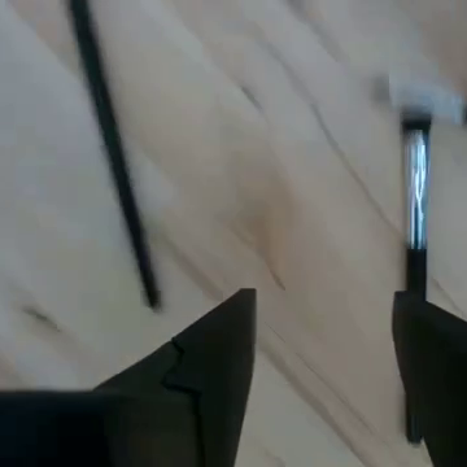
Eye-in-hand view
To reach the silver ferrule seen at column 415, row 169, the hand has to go right.
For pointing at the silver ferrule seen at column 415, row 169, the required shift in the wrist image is up.
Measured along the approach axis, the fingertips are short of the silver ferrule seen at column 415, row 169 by 6.9 centimeters.
